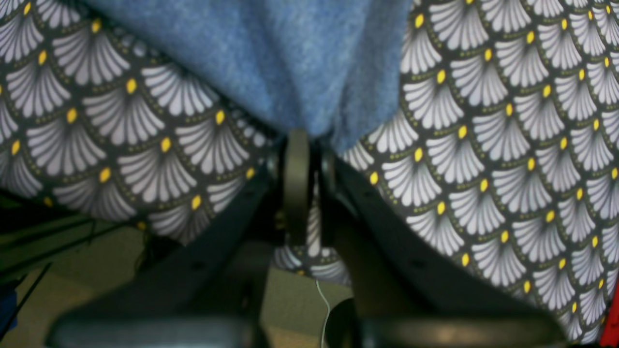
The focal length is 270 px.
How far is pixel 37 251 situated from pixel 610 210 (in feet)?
1.77

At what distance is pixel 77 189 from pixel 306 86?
0.11 metres

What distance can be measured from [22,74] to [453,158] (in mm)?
198

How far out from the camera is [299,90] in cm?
10.2

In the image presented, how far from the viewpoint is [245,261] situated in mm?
70

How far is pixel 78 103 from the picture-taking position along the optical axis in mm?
111

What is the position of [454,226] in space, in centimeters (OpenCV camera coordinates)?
(7.4, 2.7, 13.7)

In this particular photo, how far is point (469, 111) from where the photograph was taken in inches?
5.28

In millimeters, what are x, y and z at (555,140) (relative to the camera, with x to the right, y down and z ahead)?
(132, -18, 140)

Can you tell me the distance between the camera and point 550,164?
141 millimetres

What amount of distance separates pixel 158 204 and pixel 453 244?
0.473 feet

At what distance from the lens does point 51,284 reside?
2.612ft

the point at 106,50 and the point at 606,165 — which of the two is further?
the point at 606,165

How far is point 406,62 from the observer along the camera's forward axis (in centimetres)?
12.9

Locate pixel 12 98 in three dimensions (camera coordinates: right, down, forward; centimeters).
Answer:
(-12.5, -3.2, 10.9)

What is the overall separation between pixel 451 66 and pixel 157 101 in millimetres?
140

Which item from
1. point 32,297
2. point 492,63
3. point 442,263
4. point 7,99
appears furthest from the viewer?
point 32,297

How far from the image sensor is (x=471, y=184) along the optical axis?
0.14 meters

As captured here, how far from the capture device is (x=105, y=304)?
4.7cm

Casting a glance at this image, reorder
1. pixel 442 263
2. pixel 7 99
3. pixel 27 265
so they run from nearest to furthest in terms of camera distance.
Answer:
pixel 442 263 < pixel 7 99 < pixel 27 265

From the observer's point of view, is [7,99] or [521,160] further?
[521,160]

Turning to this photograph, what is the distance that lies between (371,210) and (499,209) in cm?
10.5
